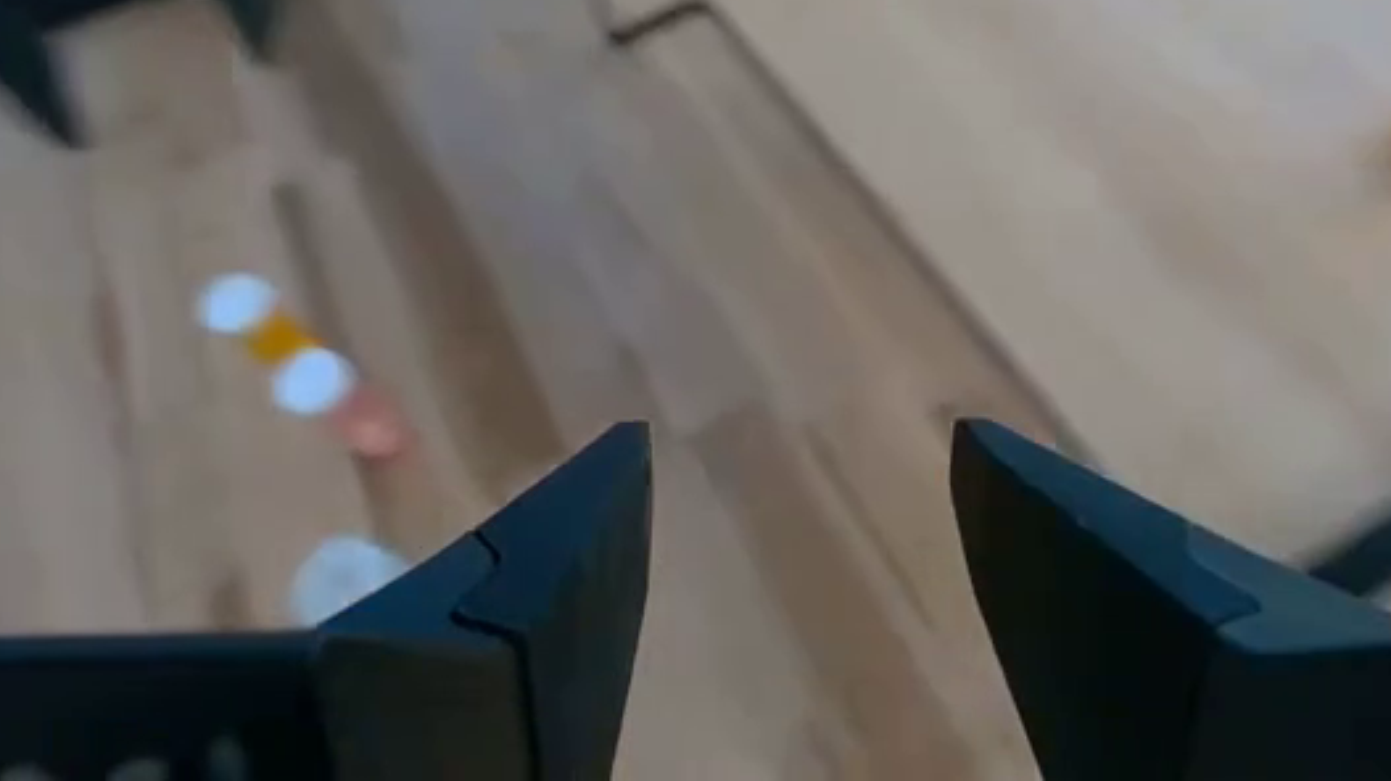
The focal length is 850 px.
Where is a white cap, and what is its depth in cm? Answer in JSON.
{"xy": [238, 296], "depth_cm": 34.9}
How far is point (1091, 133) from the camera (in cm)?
23.6
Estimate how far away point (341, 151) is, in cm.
46.7
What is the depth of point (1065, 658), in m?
0.077
